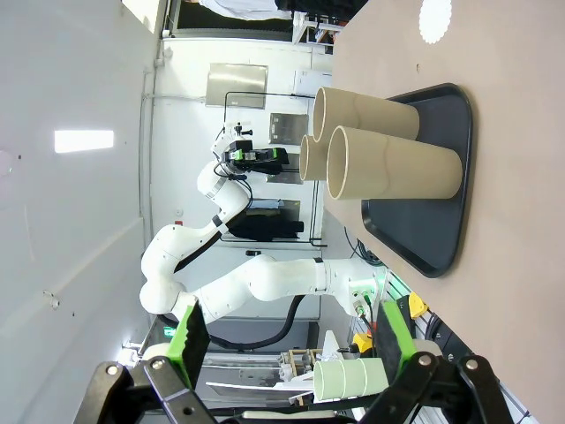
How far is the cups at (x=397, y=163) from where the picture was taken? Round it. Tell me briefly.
Looks like 0.3 m.

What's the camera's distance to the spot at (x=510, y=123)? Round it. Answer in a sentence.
It's about 0.3 m away.

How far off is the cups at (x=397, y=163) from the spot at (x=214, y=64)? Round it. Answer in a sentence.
I'd say 4.5 m.

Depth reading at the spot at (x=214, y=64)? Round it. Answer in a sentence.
Its depth is about 4.1 m.

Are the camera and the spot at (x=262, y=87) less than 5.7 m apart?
Yes.

